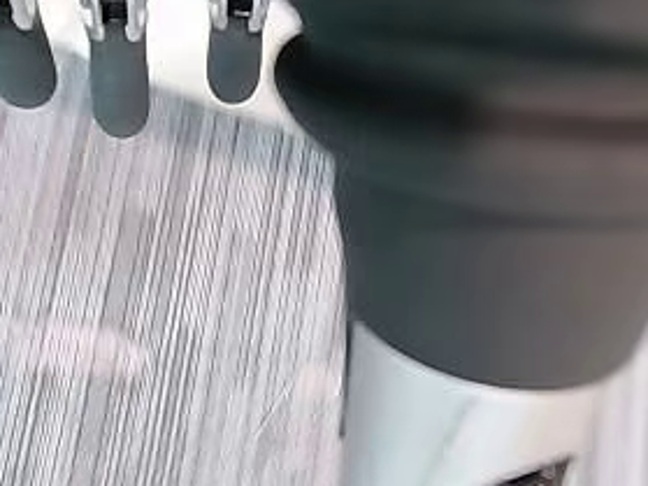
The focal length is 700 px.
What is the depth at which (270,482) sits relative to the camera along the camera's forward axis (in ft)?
2.137

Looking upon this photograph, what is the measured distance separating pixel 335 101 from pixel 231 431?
60.6 cm

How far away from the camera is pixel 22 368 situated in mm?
534

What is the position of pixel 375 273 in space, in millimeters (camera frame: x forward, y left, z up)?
(71, -5, -3)

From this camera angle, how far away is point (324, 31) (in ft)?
0.200

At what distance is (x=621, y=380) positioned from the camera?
92.1 cm

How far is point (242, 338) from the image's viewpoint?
64.9cm

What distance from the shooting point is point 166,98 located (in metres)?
0.623

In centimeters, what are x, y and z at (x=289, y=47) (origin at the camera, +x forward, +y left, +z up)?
(6.5, 0.3, 1.8)

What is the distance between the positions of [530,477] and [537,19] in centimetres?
4.9

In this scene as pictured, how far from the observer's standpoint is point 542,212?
0.063 metres

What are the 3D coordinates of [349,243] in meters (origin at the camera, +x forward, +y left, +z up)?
(0.073, -0.002, 0.000)

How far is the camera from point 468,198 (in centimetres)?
6.3

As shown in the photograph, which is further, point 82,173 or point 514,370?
point 82,173

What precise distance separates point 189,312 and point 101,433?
0.127 meters

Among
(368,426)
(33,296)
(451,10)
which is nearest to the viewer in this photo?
(451,10)

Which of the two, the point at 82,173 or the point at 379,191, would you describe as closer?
the point at 379,191

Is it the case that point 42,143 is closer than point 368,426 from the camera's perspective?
No

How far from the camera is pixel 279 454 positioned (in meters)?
0.659

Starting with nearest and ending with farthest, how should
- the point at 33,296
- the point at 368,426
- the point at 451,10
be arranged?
the point at 451,10 → the point at 368,426 → the point at 33,296

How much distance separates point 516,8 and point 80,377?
0.564 metres

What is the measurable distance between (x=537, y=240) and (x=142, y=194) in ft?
1.868
